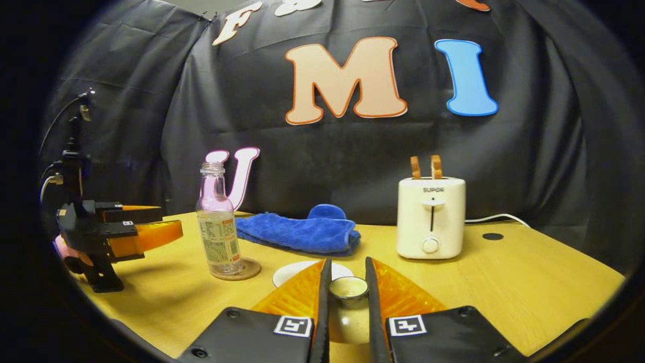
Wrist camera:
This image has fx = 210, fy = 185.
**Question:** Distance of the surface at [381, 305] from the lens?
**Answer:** It's 8.1 cm away.

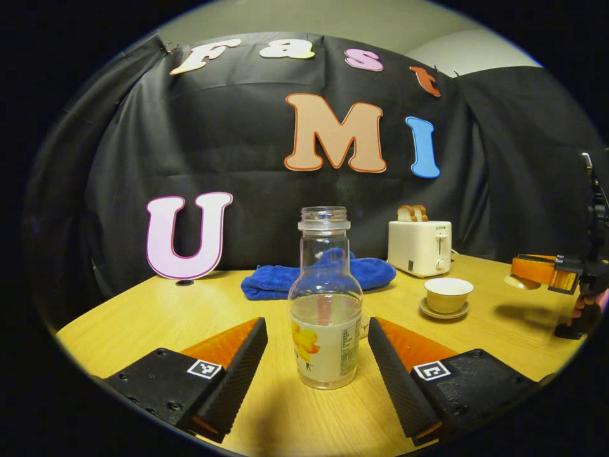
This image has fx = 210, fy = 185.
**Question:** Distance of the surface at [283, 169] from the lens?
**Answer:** It's 57.5 cm away.

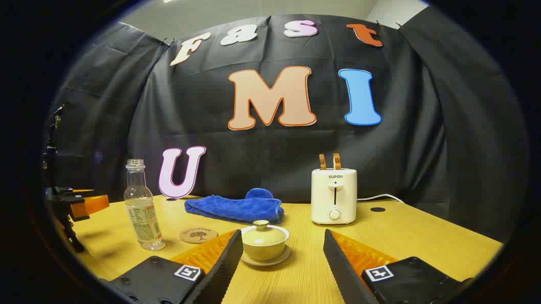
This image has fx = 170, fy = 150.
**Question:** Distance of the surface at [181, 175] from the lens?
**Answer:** It's 77.1 cm away.

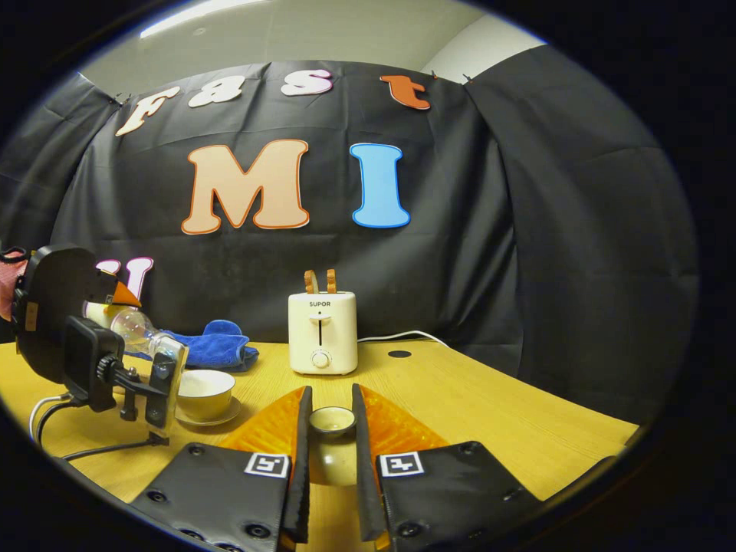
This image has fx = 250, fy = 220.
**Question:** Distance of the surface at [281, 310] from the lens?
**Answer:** It's 66.8 cm away.

